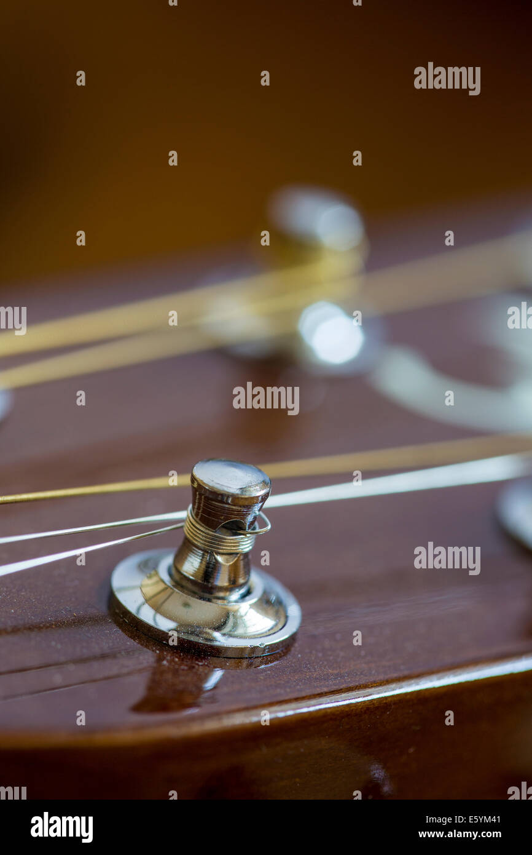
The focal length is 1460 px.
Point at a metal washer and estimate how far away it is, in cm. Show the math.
Location: (205, 612)
Endpoints: (111, 588), (293, 631)
Size in the image = √((293 − 111)² + (631 − 588)²) = 187 px
True size ≈ 1.3 cm
Depth = focal length × true size ÷ size in the image = 1460 × 1.3 ÷ 187 = 10.1 cm
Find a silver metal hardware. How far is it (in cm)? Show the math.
Location: (212, 572)
Endpoints: (195, 650), (234, 462)
Size in the image = √((234 − 195)² + (650 − 462)²) = 192 px
True size ≈ 1.3 cm
Depth = focal length × true size ÷ size in the image = 1460 × 1.3 ÷ 192 = 9.9 cm
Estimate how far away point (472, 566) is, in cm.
11.9
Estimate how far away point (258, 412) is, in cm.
13.8
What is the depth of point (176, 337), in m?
0.148
